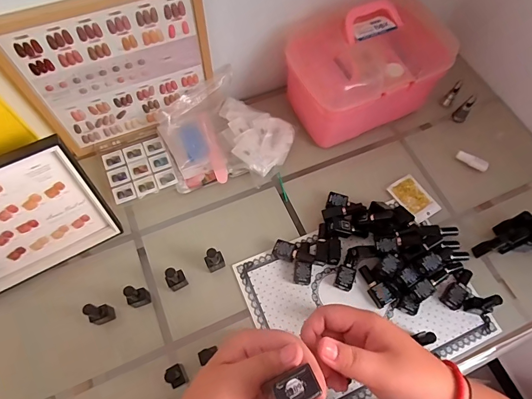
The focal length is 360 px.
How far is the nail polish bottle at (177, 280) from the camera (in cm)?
63.2
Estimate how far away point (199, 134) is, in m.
0.70
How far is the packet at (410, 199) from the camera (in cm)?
74.7
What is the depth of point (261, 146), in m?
0.77
